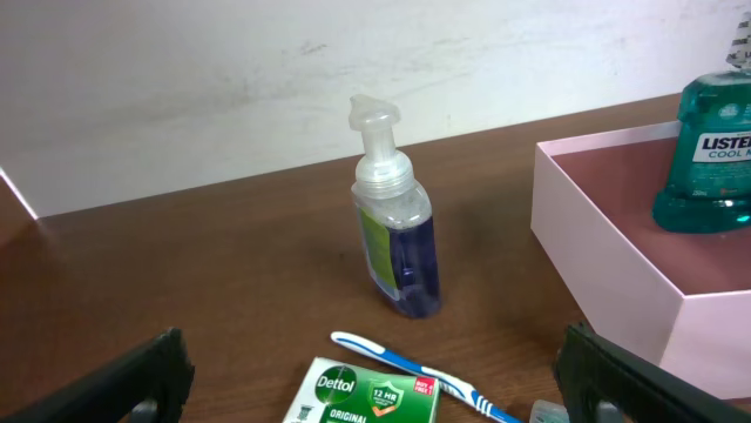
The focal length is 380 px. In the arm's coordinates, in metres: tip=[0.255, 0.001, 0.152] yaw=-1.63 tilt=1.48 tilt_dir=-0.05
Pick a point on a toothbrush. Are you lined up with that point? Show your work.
Toothbrush: at (350, 341)
Where the gripper would land if it went straight down: below the image
Gap right in the image ≈ -0.046 m
Gap up in the image ≈ 0.138 m
Image right, in the arm's axes = (cos(yaw), sin(yaw)) = (cos(-1.63), sin(-1.63)) = (-0.059, -0.998)
Image up, in the arm's axes = (-sin(yaw), cos(yaw)) = (0.998, -0.059)
Move = gap right * image right + gap up * image up = -0.046 * (-0.059, -0.998) + 0.138 * (0.998, -0.059) = (0.140, 0.038) m
New position = tip + move = (0.255, 0.001) + (0.140, 0.038) = (0.395, 0.039) m
Length of the move = sqrt(0.140^2 + 0.038^2) = 0.145 m
Lined up (within 0.02 m)? 0.145 >= 0.02, so no
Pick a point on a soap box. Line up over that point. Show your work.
Soap box: at (347, 394)
Where the gripper would land if it went straight down: below the image
Gap right in the image ≈ -0.040 m
Gap up in the image ≈ 0.079 m
Image right, in the arm's axes = (cos(yaw), sin(yaw)) = (cos(-1.63), sin(-1.63)) = (-0.059, -0.998)
Image up, in the arm's axes = (-sin(yaw), cos(yaw)) = (0.998, -0.059)
Move = gap right * image right + gap up * image up = -0.040 * (-0.059, -0.998) + 0.079 * (0.998, -0.059) = (0.081, 0.035) m
New position = tip + move = (0.255, 0.001) + (0.081, 0.035) = (0.336, 0.036) m
Length of the move = sqrt(0.081^2 + 0.035^2) = 0.088 m
Lined up already (within 0.02 m)? 0.088 >= 0.02, so no
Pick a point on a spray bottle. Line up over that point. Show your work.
Spray bottle: at (392, 201)
Where the gripper would land if it went straight down: below the image
Gap right in the image ≈ 0.002 m
Gap up in the image ≈ 0.162 m
Image right, in the arm's axes = (cos(yaw), sin(yaw)) = (cos(-1.63), sin(-1.63)) = (-0.059, -0.998)
Image up, in the arm's axes = (-sin(yaw), cos(yaw)) = (0.998, -0.059)
Move = gap right * image right + gap up * image up = 0.002 * (-0.059, -0.998) + 0.162 * (0.998, -0.059) = (0.162, -0.012) m
New position = tip + move = (0.255, 0.001) + (0.162, -0.012) = (0.417, -0.011) m
Length of the move = sqrt(0.162^2 + (-0.012)^2) = 0.162 m
Lined up already (within 0.02 m)? 0.162 >= 0.02, so no
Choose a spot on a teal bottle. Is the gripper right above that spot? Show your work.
Teal bottle: at (702, 203)
Where the gripper would land if it went straight down: below the image
Gap right in the image ≈ 0.261 m
Gap up in the image ≈ 0.216 m
Image right, in the arm's axes = (cos(yaw), sin(yaw)) = (cos(-1.63), sin(-1.63)) = (-0.059, -0.998)
Image up, in the arm's axes = (-sin(yaw), cos(yaw)) = (0.998, -0.059)
Move = gap right * image right + gap up * image up = 0.261 * (-0.059, -0.998) + 0.216 * (0.998, -0.059) = (0.200, -0.273) m
New position = tip + move = (0.255, 0.001) + (0.200, -0.273) = (0.455, -0.272) m
Length of the move = sqrt(0.200^2 + (-0.273)^2) = 0.338 m
Lined up (within 0.02 m)? 0.338 >= 0.02, so no
